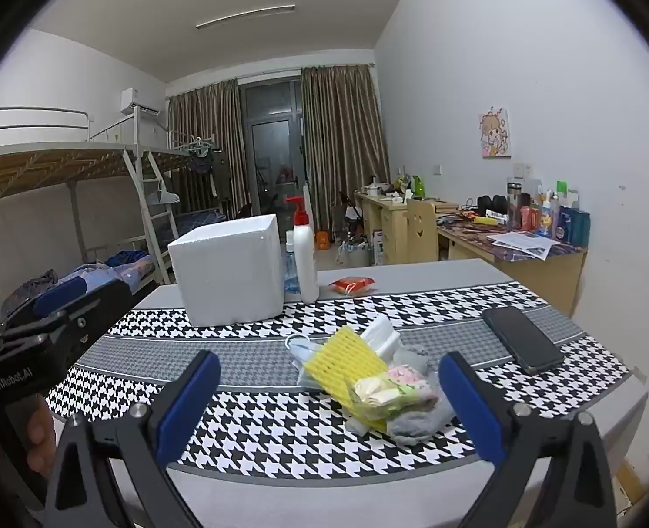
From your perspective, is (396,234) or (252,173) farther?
(252,173)

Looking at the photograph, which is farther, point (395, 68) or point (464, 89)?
point (395, 68)

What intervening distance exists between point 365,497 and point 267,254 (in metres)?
0.351

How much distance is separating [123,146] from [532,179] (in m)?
2.587

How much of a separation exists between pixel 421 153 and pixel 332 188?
161.2cm

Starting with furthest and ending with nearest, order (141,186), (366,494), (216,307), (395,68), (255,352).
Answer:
(395,68), (141,186), (216,307), (255,352), (366,494)

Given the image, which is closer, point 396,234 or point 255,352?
point 255,352

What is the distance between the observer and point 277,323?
1.450 feet

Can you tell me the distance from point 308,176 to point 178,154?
192.0cm

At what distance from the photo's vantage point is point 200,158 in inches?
105.83

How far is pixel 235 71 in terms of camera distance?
10.480ft

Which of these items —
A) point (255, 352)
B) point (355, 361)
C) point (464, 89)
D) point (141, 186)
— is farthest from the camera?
point (141, 186)

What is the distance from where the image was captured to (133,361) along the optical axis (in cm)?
33.8

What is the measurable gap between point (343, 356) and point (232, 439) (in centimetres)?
14.7

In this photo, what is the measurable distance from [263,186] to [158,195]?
7.303ft

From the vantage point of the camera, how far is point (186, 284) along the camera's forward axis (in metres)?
0.411

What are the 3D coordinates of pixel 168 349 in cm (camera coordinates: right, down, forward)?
(-26.3, 14.0, 37.7)

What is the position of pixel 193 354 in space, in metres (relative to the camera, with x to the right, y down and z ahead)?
(-0.204, 0.139, 0.362)

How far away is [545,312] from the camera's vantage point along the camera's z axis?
1.182ft

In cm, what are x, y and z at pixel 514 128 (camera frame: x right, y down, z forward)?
(102.5, -75.2, 103.7)

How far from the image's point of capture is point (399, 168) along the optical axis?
3177 mm

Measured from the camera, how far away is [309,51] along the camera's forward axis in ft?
10.304

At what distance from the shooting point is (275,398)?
0.276 m
